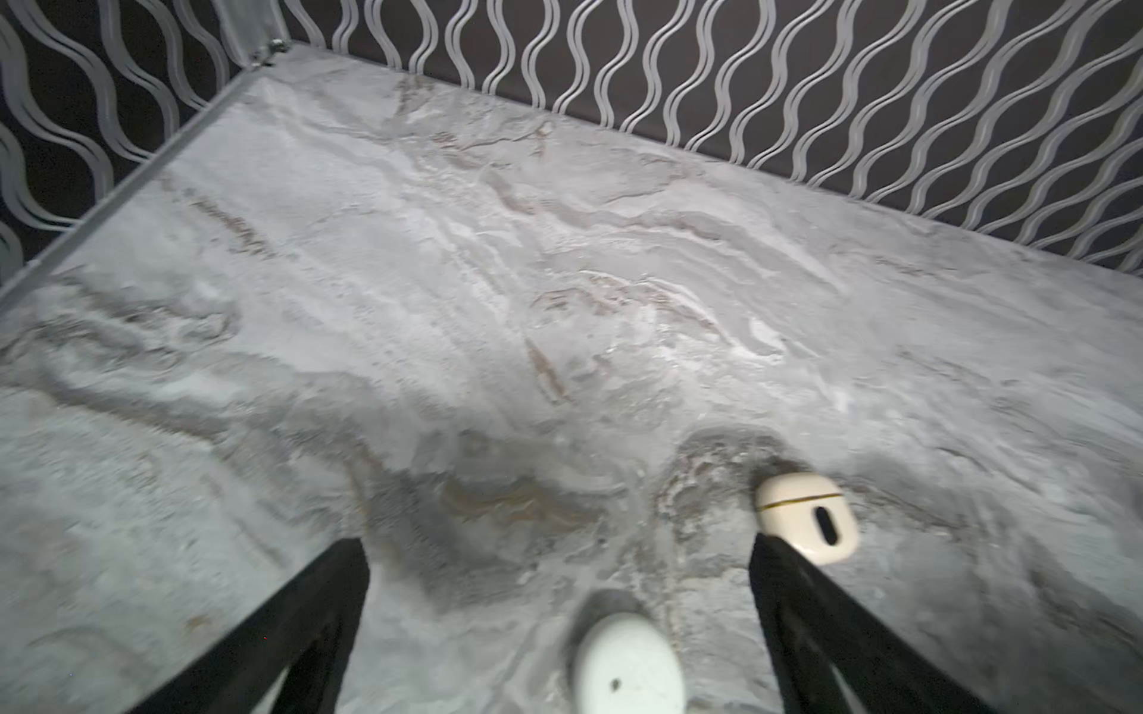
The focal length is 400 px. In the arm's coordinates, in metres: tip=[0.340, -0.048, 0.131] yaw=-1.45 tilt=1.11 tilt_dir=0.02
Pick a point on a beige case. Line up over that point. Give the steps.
Beige case: at (792, 497)
Where the gripper would land: (508, 607)
Gap right in the image ≈ 0.156 m
Gap up in the image ≈ 0.049 m
Image right, in the arm's axes = (cos(yaw), sin(yaw)) = (cos(-1.45), sin(-1.45)) = (0.121, -0.993)
Image up, in the arm's axes = (-sin(yaw), cos(yaw)) = (0.993, 0.121)
Move = gap right · image right + gap up · image up = 0.156 · (0.121, -0.993) + 0.049 · (0.993, 0.121) = (0.068, -0.149) m
New position = tip + move = (0.340, -0.048) + (0.068, -0.149) = (0.408, -0.197) m
Length of the move = √(0.068² + (-0.149)²) = 0.164 m
Already lined up (within 0.02 m)? 0.164 ≥ 0.02, so no
